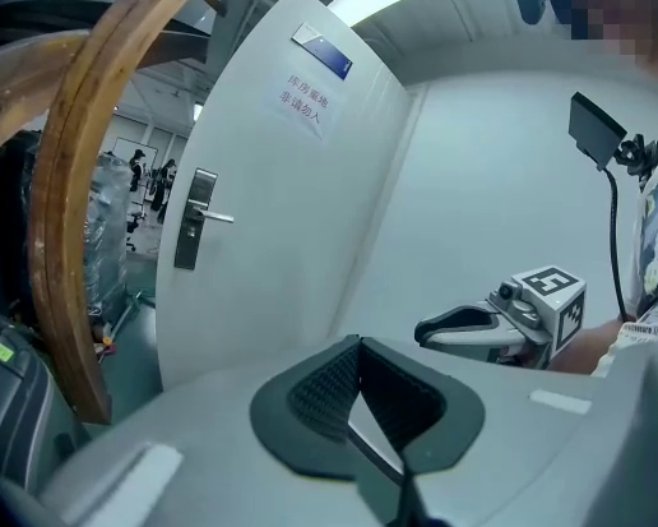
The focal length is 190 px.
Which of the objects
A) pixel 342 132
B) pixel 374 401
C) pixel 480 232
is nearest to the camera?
pixel 374 401

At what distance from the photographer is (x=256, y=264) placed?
0.744 meters

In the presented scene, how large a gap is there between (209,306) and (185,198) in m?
0.400

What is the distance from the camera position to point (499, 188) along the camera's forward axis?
22.27 inches

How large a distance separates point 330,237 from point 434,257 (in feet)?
1.564

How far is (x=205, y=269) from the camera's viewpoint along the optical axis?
0.644 meters

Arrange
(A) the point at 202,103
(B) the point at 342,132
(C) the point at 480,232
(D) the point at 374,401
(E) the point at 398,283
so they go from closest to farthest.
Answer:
(D) the point at 374,401, (A) the point at 202,103, (C) the point at 480,232, (B) the point at 342,132, (E) the point at 398,283

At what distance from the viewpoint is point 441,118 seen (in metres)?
0.714

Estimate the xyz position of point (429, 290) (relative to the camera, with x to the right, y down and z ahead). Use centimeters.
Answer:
(43.3, 12.5, 77.0)

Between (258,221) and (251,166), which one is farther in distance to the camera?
(258,221)

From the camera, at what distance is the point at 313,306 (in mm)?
979

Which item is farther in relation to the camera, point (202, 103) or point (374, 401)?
point (202, 103)

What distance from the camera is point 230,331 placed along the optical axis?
0.775m

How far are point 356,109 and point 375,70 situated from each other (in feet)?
0.854

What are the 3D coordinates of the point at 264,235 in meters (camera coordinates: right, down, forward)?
(-0.245, -0.103, 0.717)

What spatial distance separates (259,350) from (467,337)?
942 millimetres

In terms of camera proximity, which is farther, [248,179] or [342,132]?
[342,132]

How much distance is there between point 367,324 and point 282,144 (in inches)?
35.53

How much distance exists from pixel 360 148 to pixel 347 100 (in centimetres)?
22.5

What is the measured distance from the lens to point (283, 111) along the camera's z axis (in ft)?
1.859

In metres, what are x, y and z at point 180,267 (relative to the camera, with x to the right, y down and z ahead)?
(-0.505, 0.022, 0.587)

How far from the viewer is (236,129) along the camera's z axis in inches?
20.51

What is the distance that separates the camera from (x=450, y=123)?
2.248 feet
